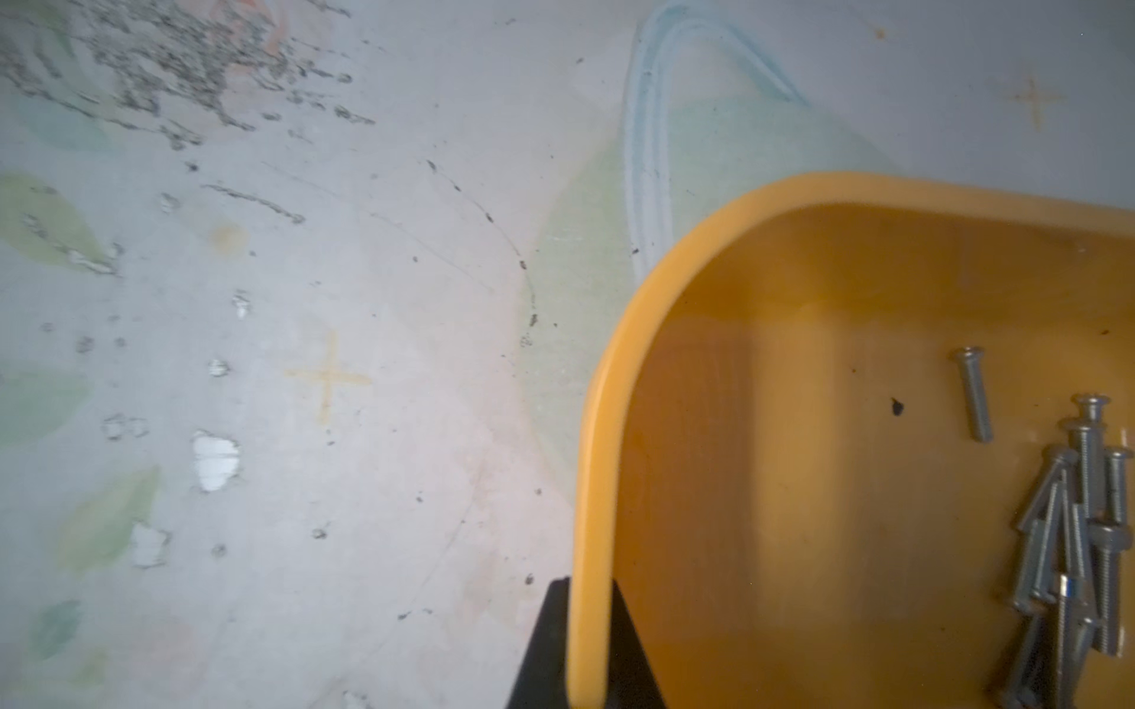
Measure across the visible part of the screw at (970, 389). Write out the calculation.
Actual size ≈ 3.3 cm
Opposite edges: (966, 347), (976, 440)
Apparent size = √((976 − 966)² + (440 − 347)²) = 94 px
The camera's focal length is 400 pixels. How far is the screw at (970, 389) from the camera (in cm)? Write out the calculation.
Depth = focal length × actual size / apparent size = 400 × 3.3 / 94 = 14.0 cm
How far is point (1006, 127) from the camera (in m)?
0.183
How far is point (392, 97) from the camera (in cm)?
16.4
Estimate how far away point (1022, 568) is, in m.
0.148
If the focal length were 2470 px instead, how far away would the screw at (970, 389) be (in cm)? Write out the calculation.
Depth = focal length × actual size / apparent size = 2470 × 3.3 / 94 = 86.7 cm
